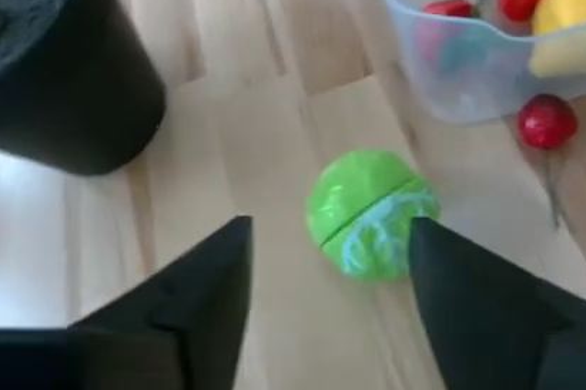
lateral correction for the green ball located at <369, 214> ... Right
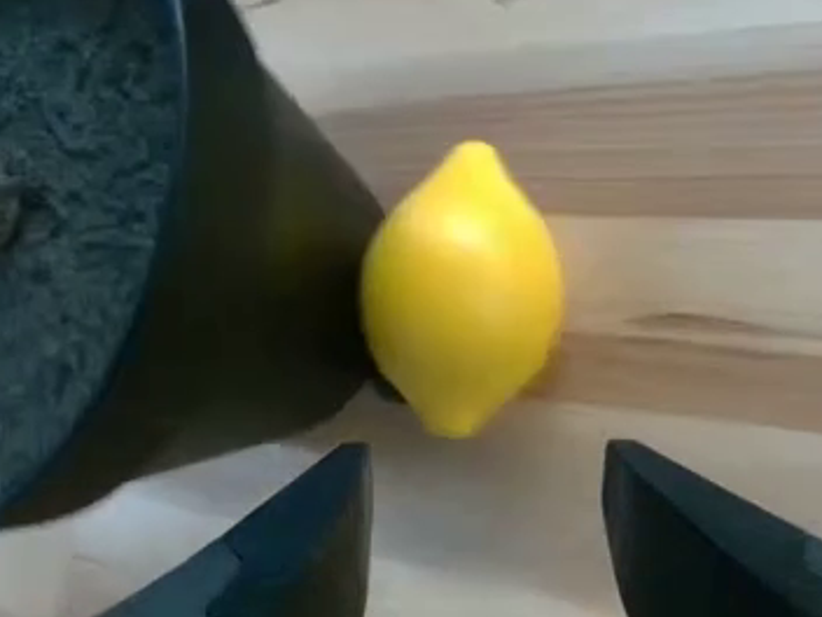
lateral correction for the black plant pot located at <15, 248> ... Left
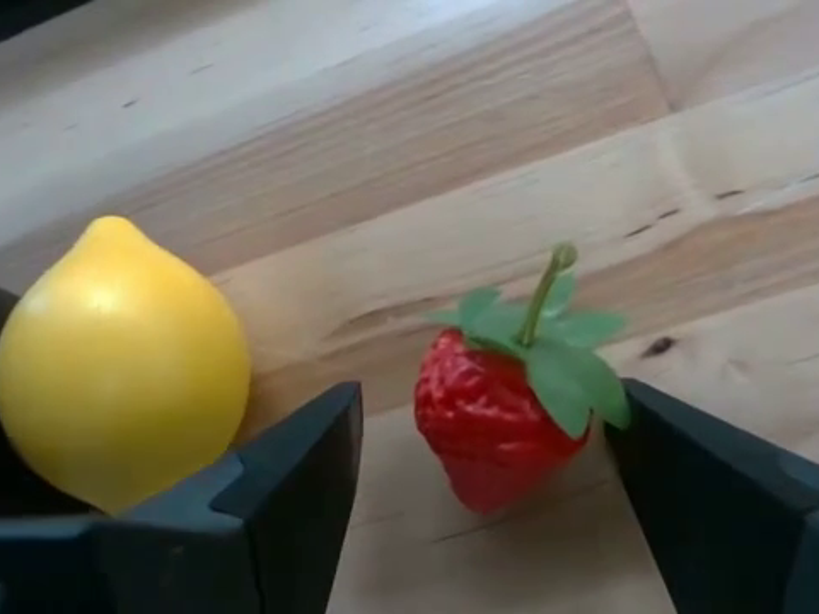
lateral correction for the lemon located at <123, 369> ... Left
